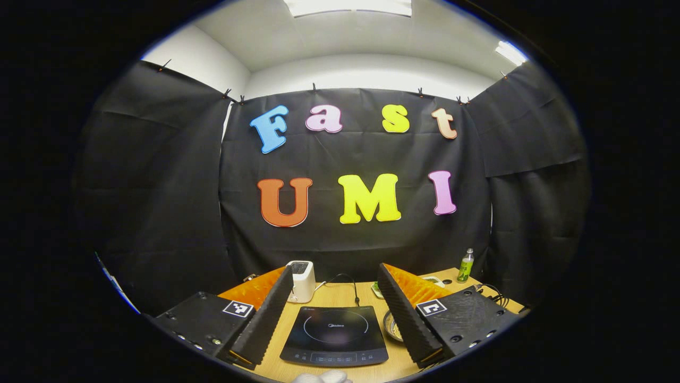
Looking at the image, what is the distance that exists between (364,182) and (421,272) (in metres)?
0.721

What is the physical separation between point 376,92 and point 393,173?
0.681m

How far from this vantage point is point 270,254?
33.17 inches

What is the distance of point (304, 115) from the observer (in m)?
0.938

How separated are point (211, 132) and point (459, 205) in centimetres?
158.3

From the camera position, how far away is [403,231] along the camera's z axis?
87.8 centimetres

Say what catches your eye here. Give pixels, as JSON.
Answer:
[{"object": "cooktop", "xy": [333, 336]}, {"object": "pot", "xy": [392, 327]}]

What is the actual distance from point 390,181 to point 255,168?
777mm

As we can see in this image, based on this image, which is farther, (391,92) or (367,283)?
(391,92)

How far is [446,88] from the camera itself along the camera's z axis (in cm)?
115.2

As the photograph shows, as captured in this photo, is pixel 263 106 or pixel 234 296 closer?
pixel 234 296

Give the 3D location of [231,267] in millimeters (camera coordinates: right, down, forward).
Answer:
(-629, 495, 769)

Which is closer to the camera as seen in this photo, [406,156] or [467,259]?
[467,259]

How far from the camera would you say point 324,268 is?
84.6cm

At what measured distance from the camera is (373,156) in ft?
3.066

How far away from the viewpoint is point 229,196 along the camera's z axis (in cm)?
84.6

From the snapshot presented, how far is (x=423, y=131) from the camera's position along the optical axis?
3.104 feet

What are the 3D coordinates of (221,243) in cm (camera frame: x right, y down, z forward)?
(-65.6, 31.9, 75.4)
